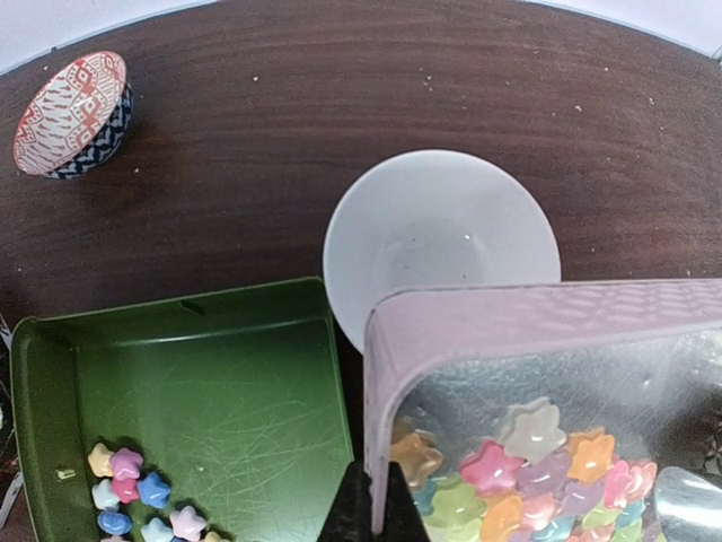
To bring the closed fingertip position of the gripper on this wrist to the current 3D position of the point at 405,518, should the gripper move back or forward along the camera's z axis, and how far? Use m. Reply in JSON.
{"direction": "back", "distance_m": 0.028}

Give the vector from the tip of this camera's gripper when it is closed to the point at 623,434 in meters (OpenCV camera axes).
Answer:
(0.104, 0.010, 0.032)

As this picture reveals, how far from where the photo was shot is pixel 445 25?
11.74 inches

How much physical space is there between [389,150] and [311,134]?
2.30 inches

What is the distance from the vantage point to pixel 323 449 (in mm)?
209

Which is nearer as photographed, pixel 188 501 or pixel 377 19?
pixel 188 501

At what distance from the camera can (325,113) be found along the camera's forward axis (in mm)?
268

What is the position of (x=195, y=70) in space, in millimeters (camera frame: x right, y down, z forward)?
(-157, -190, 281)

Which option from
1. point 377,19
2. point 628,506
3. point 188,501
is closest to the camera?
point 628,506

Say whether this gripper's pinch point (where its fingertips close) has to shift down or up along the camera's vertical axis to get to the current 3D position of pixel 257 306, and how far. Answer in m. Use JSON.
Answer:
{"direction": "up", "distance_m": 0.039}

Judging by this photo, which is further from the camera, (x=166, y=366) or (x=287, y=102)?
(x=287, y=102)

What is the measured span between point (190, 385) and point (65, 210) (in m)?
0.19

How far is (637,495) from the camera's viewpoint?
13.3 cm

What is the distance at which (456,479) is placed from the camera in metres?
0.12

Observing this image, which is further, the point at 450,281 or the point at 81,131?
the point at 81,131

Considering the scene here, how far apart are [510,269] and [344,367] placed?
0.11 meters

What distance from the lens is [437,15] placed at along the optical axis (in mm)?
302

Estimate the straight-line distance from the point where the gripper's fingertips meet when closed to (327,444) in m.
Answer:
0.13

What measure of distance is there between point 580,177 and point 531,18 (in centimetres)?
20.0

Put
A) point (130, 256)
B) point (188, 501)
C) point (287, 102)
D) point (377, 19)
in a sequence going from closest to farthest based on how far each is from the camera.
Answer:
point (188, 501)
point (130, 256)
point (287, 102)
point (377, 19)

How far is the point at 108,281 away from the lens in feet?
0.76

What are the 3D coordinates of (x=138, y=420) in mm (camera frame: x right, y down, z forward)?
(-153, 91, 207)

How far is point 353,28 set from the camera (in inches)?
11.56

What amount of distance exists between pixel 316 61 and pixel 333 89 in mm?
38

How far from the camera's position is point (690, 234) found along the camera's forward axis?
0.25 m

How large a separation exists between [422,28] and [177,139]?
237 millimetres

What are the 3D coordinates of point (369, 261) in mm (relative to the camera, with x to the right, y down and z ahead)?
(-1, -11, 205)
